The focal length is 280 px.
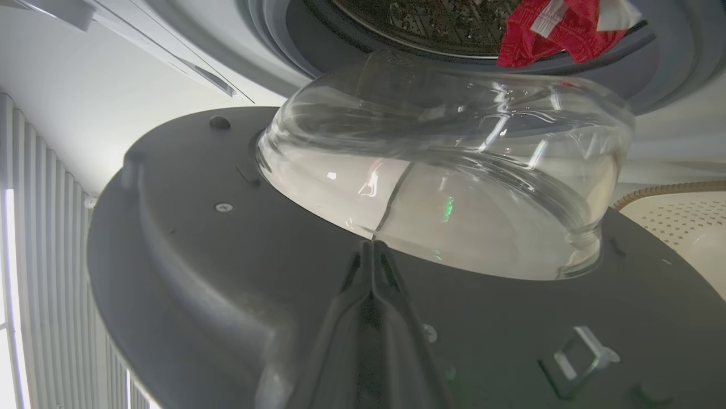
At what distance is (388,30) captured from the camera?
333 mm

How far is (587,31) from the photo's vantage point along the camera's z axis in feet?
0.77

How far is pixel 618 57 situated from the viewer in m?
0.24

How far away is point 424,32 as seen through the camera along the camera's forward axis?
1.173ft

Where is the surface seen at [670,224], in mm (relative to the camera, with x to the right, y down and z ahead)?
(439, 32, 370)

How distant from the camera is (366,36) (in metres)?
0.31

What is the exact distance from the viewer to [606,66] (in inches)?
9.77

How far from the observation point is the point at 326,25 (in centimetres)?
27.7

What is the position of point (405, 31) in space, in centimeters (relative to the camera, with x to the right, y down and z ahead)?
(5.7, -21.7, 34.7)

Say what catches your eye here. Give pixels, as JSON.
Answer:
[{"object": "washing machine", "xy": [266, 34]}]

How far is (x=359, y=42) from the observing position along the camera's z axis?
0.997 feet
